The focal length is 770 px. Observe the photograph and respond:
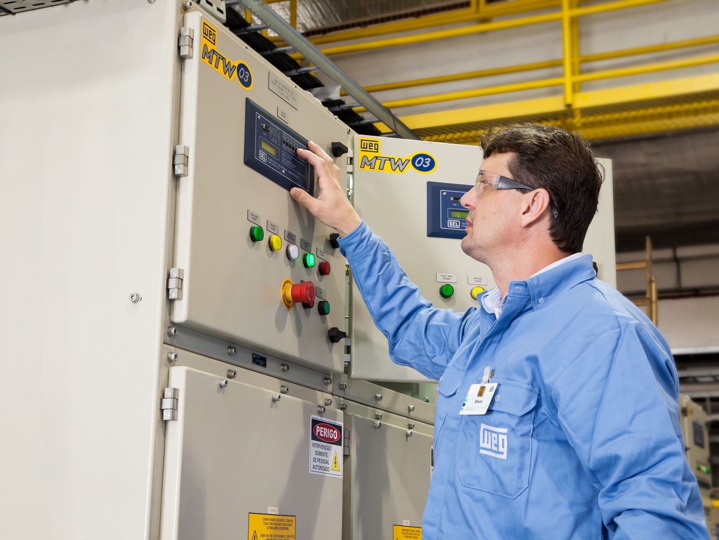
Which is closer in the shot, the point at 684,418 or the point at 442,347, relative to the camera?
the point at 442,347

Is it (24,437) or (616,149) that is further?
(616,149)

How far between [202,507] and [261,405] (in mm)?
346

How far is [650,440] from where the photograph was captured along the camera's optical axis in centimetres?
142

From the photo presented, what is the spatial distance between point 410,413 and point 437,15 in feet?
9.81

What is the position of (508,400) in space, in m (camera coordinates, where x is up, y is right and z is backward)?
(-0.28, 0.32, -1.67)

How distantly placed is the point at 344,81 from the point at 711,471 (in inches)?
228

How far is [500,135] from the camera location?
210 cm

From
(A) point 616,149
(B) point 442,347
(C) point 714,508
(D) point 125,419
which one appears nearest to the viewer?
(D) point 125,419

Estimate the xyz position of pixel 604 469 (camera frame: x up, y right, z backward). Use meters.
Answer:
(-0.38, 0.46, -1.46)

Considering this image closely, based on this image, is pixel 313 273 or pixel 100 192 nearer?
pixel 100 192

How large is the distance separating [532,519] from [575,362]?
12.9 inches

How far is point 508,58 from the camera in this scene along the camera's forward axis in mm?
4910

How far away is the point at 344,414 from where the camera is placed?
2.56m

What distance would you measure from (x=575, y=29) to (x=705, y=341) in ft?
13.5

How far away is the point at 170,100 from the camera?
184 centimetres

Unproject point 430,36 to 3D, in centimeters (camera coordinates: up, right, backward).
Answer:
(146, 45, -483)

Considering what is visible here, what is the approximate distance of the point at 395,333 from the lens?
2390mm

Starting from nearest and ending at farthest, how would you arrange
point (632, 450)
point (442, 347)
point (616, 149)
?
point (632, 450), point (442, 347), point (616, 149)

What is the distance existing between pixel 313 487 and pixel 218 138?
1.03 metres

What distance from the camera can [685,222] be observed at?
6.99m

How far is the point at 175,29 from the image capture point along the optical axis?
6.20 feet

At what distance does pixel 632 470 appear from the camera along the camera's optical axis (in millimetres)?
1418
